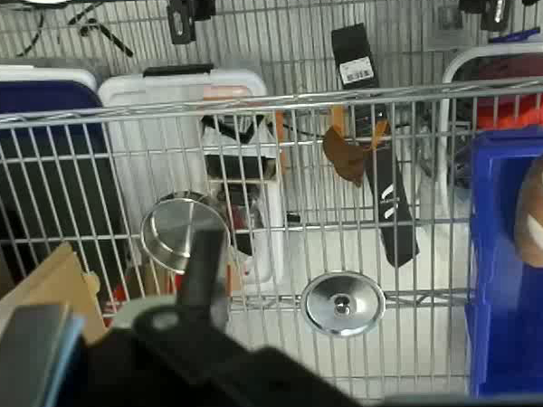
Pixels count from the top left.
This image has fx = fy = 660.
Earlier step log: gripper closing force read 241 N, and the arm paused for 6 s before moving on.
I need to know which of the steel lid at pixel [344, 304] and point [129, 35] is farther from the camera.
point [129, 35]
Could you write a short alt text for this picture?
A robot gripper's view of a wire rack with metal cookware and plastic bins around it.
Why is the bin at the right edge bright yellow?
It isn't yellow; the bin at the right edge is blue.
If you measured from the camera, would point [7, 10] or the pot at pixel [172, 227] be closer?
the pot at pixel [172, 227]
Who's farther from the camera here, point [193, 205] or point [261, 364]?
point [193, 205]
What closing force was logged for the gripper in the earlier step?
241 N
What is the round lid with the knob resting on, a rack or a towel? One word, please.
Rack
